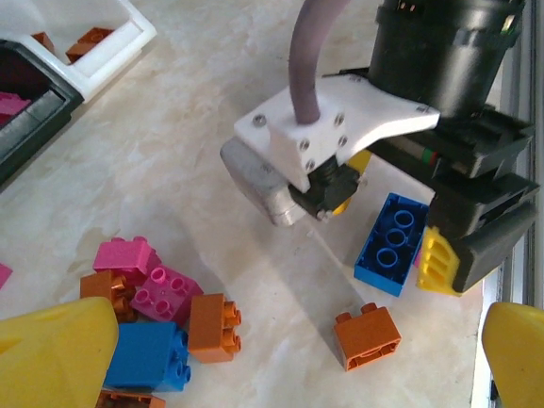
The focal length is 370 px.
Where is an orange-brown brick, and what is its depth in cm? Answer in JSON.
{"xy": [214, 342], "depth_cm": 20.3}
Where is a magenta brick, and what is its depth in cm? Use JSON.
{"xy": [133, 259], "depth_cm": 23.8}
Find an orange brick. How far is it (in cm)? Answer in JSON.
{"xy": [109, 285], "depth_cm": 22.9}
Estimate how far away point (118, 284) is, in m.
0.233
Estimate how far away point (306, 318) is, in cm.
23.7
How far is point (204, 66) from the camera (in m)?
0.416
